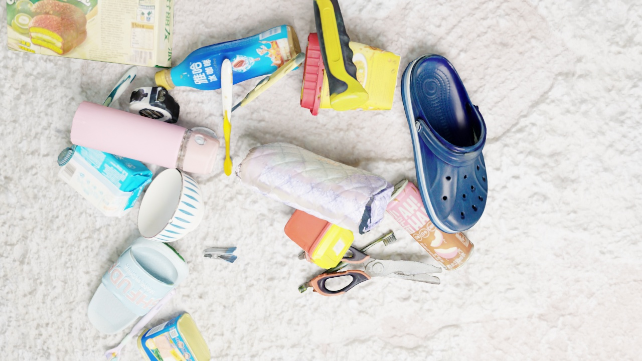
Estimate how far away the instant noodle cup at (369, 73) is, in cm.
64.1
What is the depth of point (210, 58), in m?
0.646
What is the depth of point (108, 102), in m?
0.695
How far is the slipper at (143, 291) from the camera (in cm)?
76.1
